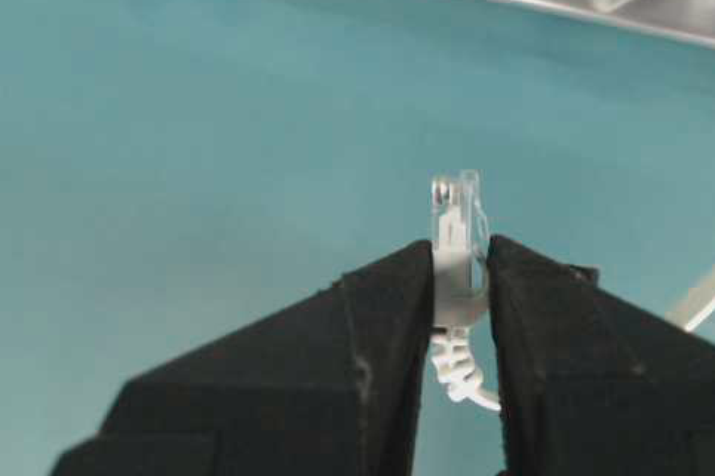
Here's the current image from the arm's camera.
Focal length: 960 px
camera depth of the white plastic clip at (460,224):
138 mm.
